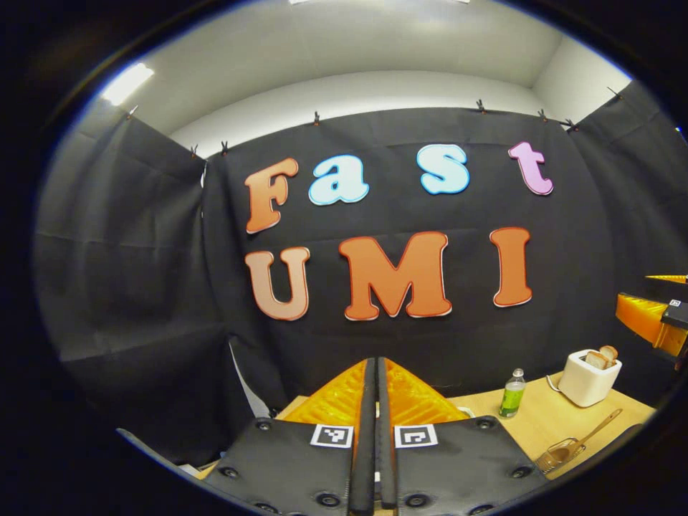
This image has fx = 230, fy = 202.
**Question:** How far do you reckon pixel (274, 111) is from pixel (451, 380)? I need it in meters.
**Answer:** Approx. 1.730m

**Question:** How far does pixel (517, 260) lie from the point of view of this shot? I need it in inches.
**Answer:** Approx. 23.7in

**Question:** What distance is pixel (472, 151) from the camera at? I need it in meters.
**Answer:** Approx. 0.665m

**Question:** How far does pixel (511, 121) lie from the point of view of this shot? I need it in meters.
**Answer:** Approx. 0.614m

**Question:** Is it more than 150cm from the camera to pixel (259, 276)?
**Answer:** No

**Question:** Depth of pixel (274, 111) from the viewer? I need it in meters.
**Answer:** Approx. 1.045m

